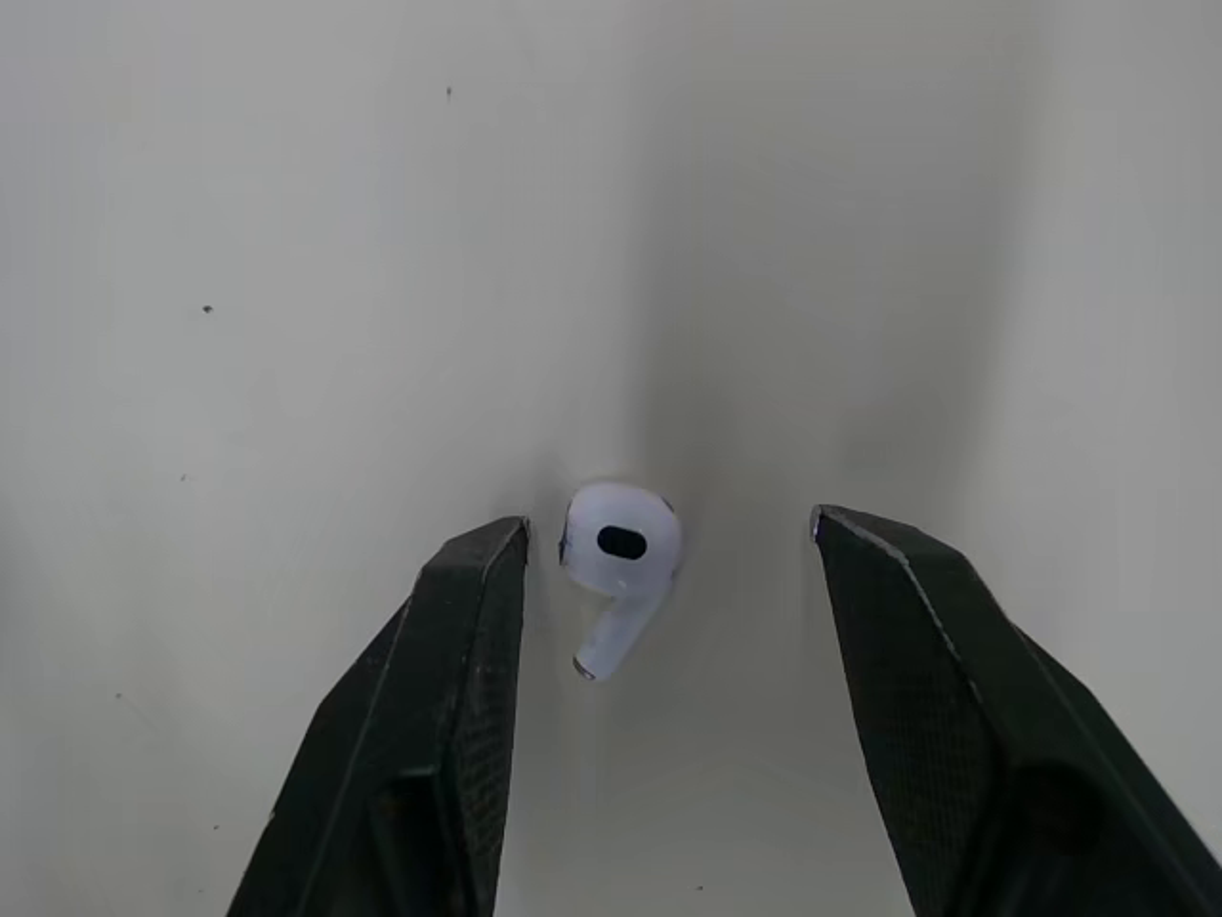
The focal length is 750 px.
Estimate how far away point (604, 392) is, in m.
0.099
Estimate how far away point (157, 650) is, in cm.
11.2
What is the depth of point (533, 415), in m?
0.100
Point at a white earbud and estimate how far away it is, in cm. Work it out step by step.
Position in the image: (621, 545)
Edge pixels: (567, 573), (664, 594)
Size in pixels = sqrt((664 - 567)^2 + (594 - 573)^2) = 99 px
Actual size: about 1.4 cm
Distance from the camera = focal length * actual size / size in pixels = 750 * 1.4 / 99 = 10.6 cm
